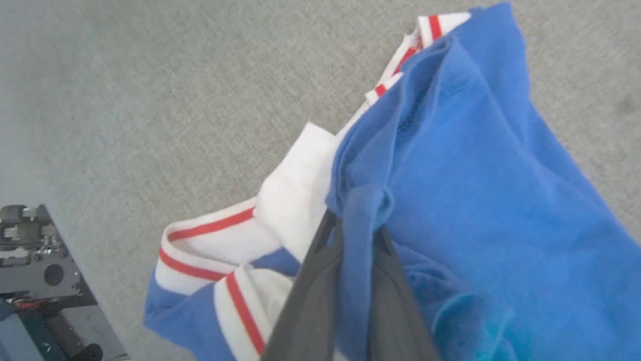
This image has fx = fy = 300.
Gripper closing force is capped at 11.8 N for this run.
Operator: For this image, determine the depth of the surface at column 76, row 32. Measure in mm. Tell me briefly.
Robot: I'd say 176 millimeters.
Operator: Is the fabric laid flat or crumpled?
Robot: crumpled
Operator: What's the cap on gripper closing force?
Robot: 11.8 N
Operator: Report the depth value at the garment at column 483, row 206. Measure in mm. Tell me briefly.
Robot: I'd estimate 115 millimeters.
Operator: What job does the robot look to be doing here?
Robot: It seems to be picking up or rearranging a piece of clothing.
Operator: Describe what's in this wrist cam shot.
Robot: A dark two-fingered gripper is pinching blue fabric with white and red striped trim on a grey surface, with some metal machinery at the lower left.
